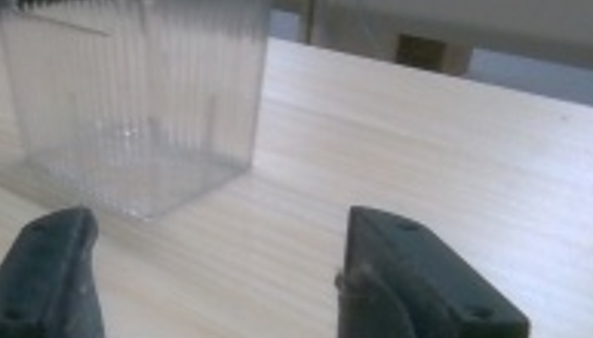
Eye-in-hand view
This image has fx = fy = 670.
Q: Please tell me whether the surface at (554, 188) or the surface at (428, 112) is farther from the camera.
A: surface at (428, 112)
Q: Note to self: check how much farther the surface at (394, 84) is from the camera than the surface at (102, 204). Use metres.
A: 0.174
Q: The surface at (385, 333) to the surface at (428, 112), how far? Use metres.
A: 0.363
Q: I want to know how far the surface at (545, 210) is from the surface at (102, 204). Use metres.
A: 0.208
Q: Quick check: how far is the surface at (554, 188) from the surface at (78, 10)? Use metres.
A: 0.258
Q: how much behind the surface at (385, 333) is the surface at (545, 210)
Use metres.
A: 0.252
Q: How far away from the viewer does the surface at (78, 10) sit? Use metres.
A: 0.344
